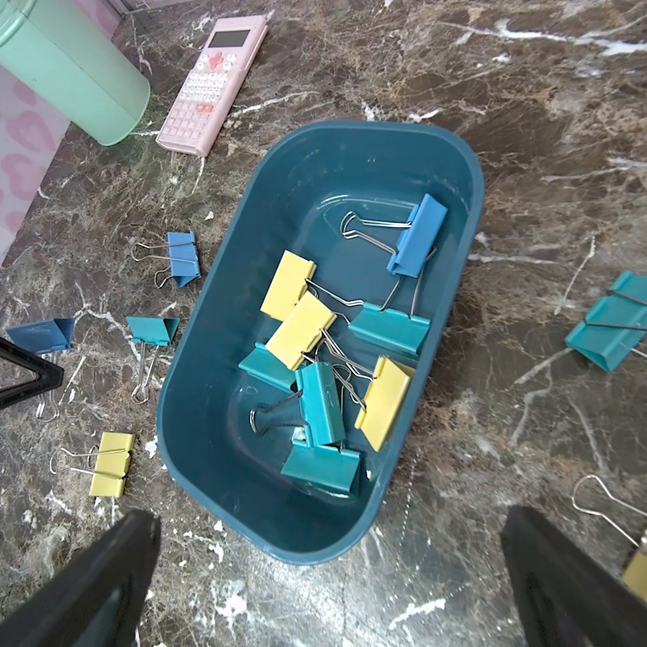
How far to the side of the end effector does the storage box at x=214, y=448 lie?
8.3 cm left
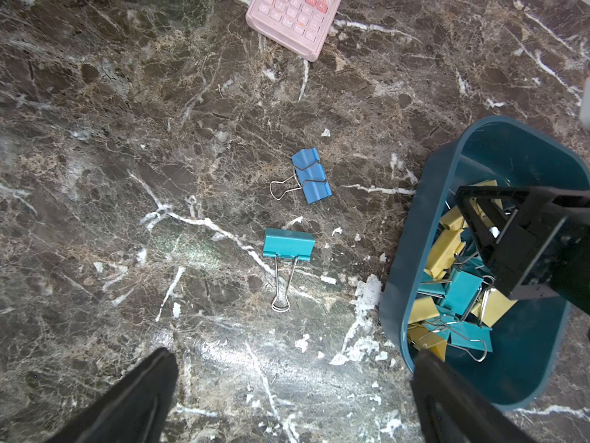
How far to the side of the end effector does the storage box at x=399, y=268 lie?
10.9 cm right
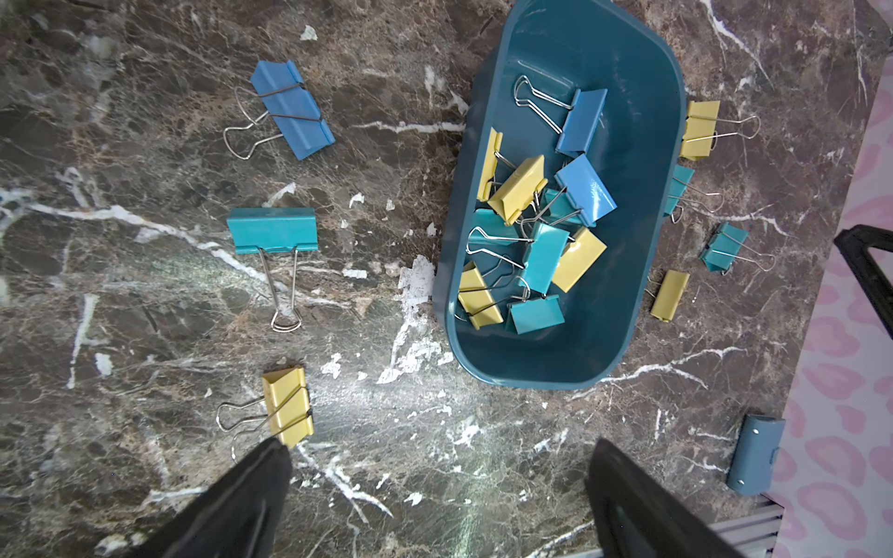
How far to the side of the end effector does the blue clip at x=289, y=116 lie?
8.6 cm left
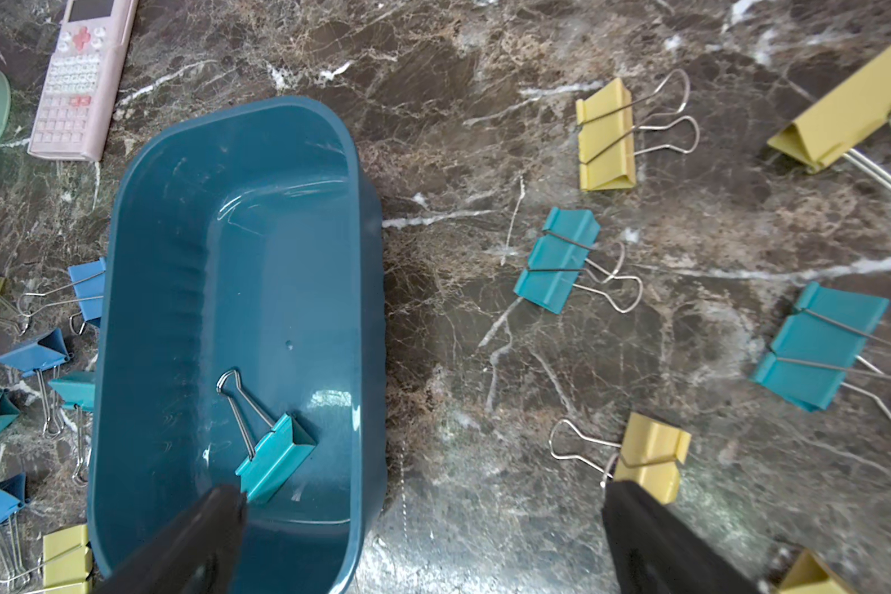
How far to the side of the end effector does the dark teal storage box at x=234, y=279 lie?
13.5 cm left
